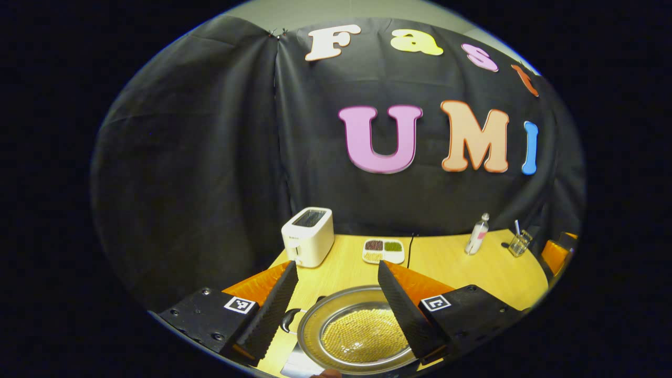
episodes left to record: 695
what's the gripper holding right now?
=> nothing, it looks empty
is the small bottle at [476, 234] closer than 80 cm to the camera
=> Yes.
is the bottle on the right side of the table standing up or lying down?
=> the bottle is standing upright.
Please report the distance between the lens and the white toaster at [308, 236].
=> Around 46.8 cm.
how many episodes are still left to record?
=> there are 695 episodes left to record.
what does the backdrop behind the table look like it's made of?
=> black fabric
